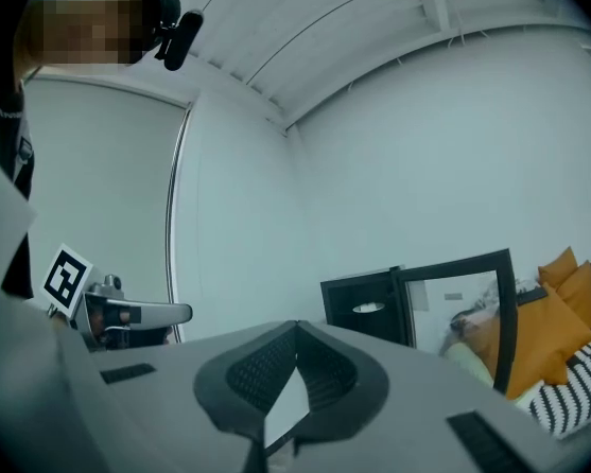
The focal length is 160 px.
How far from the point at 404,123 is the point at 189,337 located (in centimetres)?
185.0

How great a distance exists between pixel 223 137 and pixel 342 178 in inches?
38.51

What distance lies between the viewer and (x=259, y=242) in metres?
0.981

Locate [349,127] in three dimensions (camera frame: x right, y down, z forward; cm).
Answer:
(48.2, -99.8, 127.0)

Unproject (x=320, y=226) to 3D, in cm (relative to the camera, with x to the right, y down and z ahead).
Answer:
(22.4, -9.0, 140.0)

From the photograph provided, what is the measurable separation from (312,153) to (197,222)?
4.261 feet

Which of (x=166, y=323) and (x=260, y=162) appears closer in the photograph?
(x=166, y=323)

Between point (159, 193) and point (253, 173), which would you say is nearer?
point (159, 193)

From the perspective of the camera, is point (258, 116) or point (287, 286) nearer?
point (287, 286)

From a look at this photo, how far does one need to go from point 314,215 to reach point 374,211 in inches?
20.34

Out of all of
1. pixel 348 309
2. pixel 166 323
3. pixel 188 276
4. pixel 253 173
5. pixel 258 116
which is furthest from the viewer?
pixel 258 116

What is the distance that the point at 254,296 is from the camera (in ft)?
2.716

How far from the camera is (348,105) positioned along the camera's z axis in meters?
1.283

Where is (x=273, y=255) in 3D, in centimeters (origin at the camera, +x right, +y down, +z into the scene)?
(-14.5, 12.0, 102.9)

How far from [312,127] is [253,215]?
1.278 meters

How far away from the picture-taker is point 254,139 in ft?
4.142

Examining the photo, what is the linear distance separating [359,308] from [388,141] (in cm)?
120.4

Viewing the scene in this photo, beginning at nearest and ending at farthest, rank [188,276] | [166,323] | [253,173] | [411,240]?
[166,323] → [188,276] → [411,240] → [253,173]

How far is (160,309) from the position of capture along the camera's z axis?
0.486 ft

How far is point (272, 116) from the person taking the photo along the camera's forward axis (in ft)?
4.996

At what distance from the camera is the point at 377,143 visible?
3.590 feet

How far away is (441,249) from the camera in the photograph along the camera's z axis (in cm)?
76.7

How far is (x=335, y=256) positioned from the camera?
4.195ft
